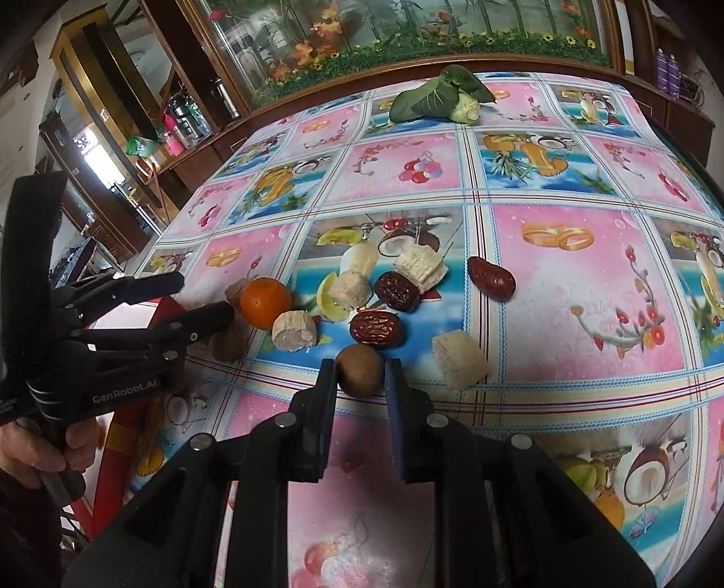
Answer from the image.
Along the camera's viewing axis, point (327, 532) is 9.5 cm out.
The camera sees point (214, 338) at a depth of 17.9 cm.
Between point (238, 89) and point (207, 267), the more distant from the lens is point (238, 89).
